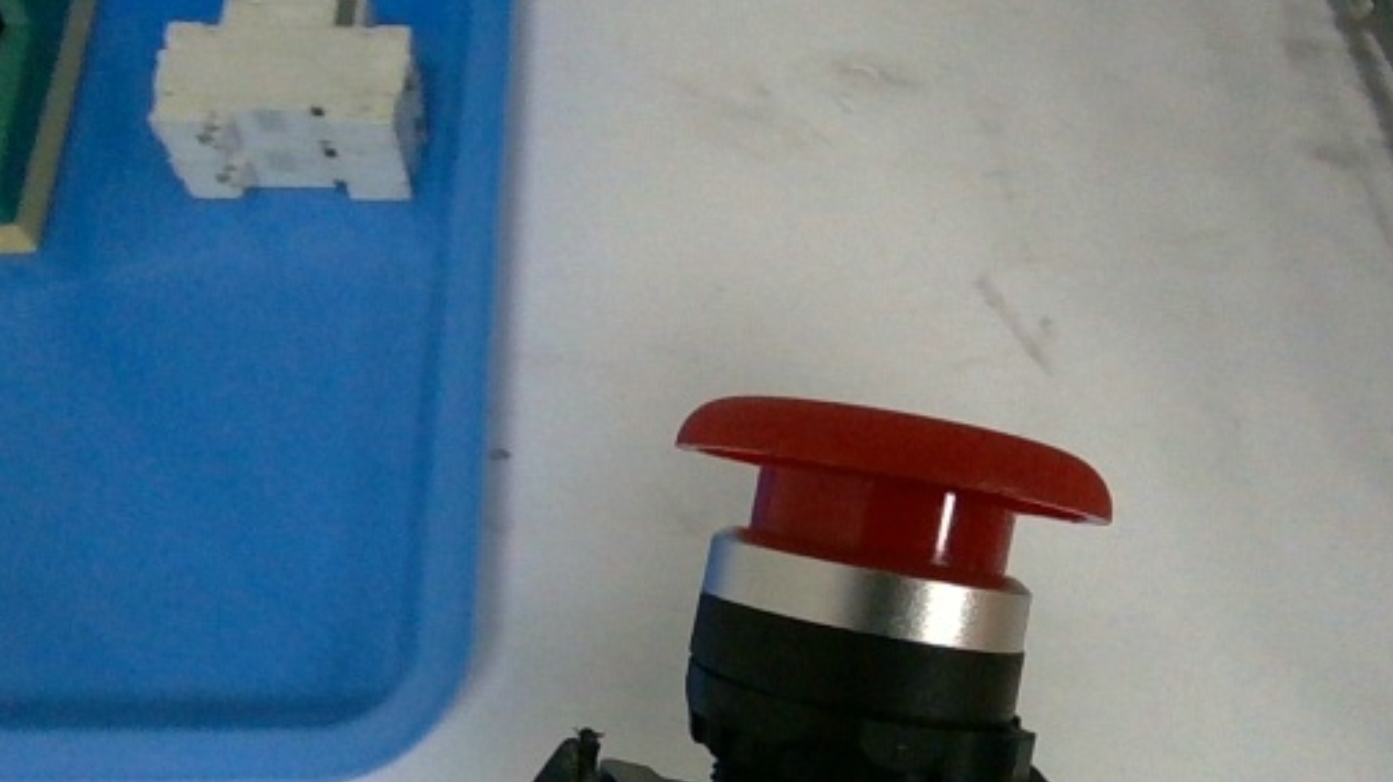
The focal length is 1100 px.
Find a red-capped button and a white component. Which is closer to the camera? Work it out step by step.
Red-capped button: at (882, 488), depth ≈ 8.5 cm
White component: at (287, 94), depth ≈ 34.0 cm
Depths: 8.5 < 34.0
Answer: red-capped button
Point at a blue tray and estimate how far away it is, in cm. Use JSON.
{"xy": [210, 571], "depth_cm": 30.9}
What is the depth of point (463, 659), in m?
0.284
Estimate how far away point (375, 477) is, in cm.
32.5
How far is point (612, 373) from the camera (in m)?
0.348
